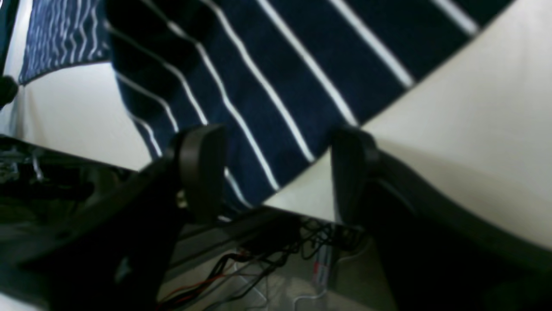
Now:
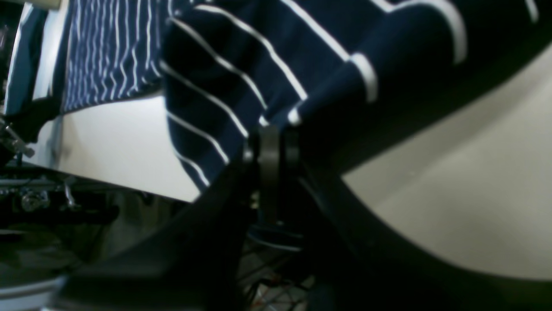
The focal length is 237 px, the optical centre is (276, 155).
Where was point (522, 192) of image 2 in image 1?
[442, 142]
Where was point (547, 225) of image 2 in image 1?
[462, 174]
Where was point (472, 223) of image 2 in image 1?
hidden
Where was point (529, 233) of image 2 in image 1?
[445, 183]
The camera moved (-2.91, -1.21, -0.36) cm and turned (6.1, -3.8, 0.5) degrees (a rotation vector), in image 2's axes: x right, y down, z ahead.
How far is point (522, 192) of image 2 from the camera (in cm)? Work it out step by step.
Same point in image 1: (442, 142)
Lens distortion: small
With the camera's turn undone = (442, 142) rotated by (-6.1, 3.8, -0.5) degrees = (466, 166)
Shift in x = 466 - 522 = -56 px
Pixels from centre = 466 - 276 = 190 px
Depth = (focal length · move right - pixels from centre · move ahead) / shift = (237 · (-2.91) - 190 · (-0.36)) / (-56) = (-689.67 - (-68.4)) / (-56) = -621.27 / (-56) = 11.1 cm
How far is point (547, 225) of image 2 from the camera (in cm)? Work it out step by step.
Same point in image 1: (462, 174)
Lens distortion: too large to triangulate
Estimated depth ≈ 10.0 cm
